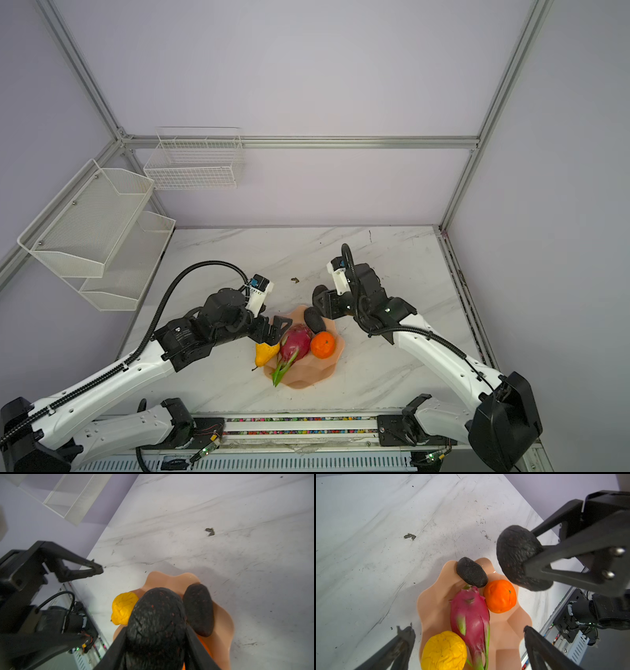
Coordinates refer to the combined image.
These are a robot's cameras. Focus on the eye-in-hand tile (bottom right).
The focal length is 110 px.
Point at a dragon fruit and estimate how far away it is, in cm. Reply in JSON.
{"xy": [469, 614], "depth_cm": 20.5}
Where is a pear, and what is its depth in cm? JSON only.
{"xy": [444, 650], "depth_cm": 15.8}
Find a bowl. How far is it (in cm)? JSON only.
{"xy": [435, 603], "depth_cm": 24.7}
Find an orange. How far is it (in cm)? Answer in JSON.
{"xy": [500, 596], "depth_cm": 23.2}
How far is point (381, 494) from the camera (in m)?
0.350
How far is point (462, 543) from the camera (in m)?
0.367
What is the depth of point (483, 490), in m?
0.499
